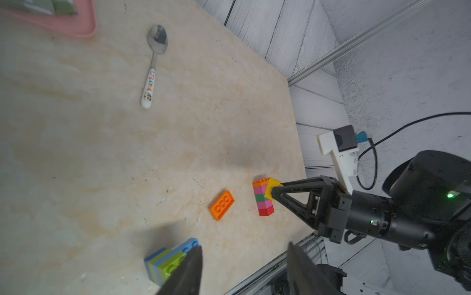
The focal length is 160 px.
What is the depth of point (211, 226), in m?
0.35
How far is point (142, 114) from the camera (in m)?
0.30
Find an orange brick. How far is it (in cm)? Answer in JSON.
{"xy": [224, 202], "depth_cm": 36.8}
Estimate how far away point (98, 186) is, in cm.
23.1
